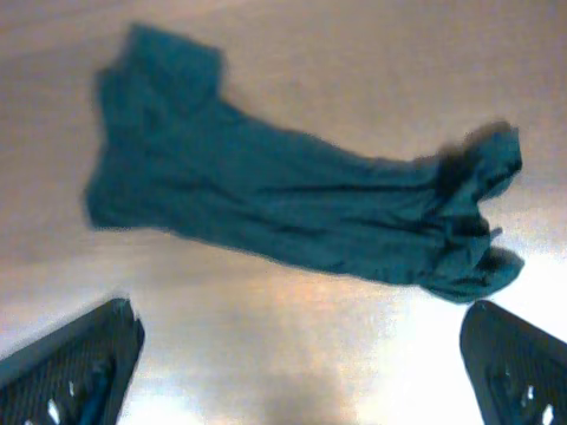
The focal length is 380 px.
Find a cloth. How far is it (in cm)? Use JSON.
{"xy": [212, 176], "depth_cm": 47.3}
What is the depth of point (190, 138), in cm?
47.5
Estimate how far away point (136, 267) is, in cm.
49.1
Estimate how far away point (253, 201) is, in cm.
46.5
